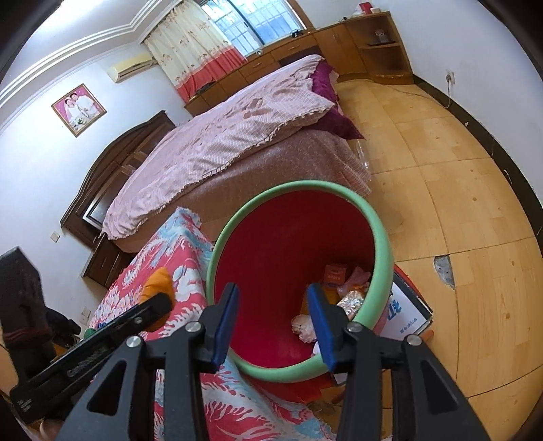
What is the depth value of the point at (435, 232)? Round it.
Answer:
0.6 metres
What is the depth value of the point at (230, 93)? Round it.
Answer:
2.5 metres
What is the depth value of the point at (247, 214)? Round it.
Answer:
0.3 metres
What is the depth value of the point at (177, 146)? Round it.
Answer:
1.6 metres
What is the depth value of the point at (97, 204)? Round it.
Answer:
1.5 metres
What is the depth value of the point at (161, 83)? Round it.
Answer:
2.3 metres
